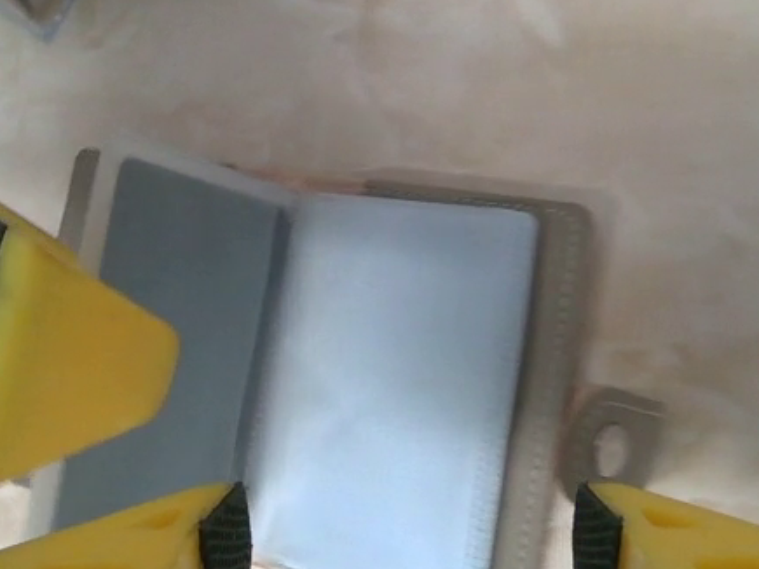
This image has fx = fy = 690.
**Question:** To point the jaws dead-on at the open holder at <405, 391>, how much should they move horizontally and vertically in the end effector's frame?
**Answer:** left: 0.1 cm, down: 2.6 cm

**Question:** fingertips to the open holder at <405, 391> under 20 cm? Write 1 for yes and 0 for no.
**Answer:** 1

